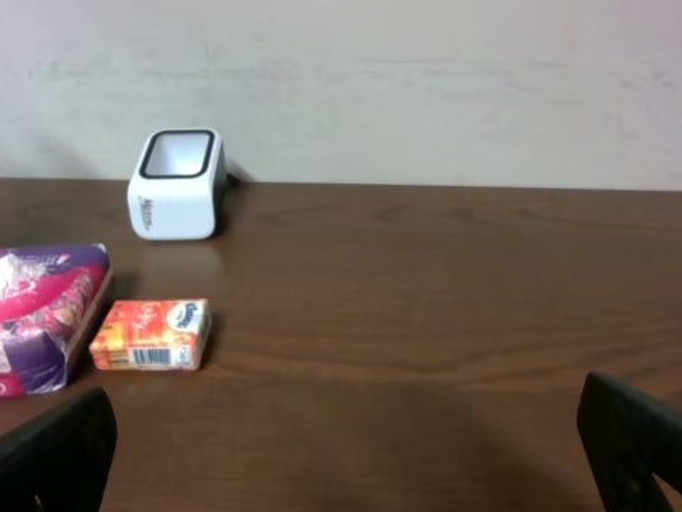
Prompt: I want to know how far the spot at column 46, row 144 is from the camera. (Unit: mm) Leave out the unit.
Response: 613

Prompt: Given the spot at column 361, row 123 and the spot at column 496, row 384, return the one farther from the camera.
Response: spot at column 361, row 123

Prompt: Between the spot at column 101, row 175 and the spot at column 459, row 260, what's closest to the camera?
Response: spot at column 459, row 260

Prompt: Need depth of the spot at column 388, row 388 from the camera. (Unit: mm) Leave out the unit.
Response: 311

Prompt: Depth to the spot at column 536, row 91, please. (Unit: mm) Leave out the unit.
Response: 526

